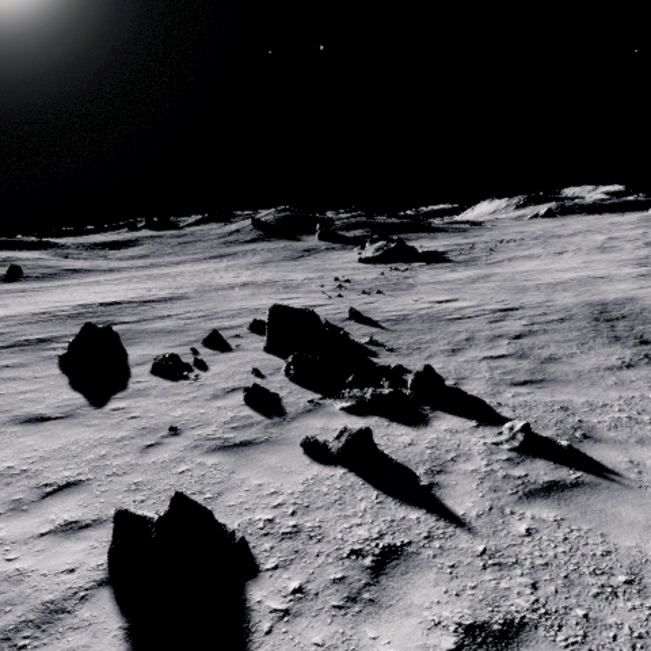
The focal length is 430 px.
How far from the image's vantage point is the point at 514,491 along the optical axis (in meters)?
4.82

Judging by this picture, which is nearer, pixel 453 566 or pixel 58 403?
pixel 453 566

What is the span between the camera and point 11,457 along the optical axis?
6114 millimetres

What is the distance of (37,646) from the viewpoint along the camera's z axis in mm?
2871

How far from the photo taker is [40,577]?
361 centimetres

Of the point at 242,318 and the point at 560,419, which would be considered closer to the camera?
the point at 560,419

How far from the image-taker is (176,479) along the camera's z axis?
17.5 ft

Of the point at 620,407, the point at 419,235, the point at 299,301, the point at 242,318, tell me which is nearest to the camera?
the point at 620,407

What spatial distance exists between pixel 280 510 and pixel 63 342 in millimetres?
13930

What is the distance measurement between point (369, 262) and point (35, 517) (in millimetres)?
40720

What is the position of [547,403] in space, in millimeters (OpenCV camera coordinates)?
(3809, 1372, 7506)

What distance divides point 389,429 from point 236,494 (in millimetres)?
2713

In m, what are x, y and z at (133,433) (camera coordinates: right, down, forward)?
(-3.15, 1.78, 6.87)

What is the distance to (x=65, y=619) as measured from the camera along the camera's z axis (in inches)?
123

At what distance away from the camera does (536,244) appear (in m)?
44.5

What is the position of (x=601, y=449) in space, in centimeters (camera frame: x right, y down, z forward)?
(366, 167, 576)

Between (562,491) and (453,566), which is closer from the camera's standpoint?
(453,566)

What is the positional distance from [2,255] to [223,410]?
260ft

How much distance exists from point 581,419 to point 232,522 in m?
5.52

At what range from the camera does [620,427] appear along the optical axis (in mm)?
6407

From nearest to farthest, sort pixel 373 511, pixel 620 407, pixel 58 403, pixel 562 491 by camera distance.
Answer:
1. pixel 373 511
2. pixel 562 491
3. pixel 620 407
4. pixel 58 403

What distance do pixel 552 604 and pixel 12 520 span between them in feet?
17.8

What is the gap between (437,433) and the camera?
21.2 feet
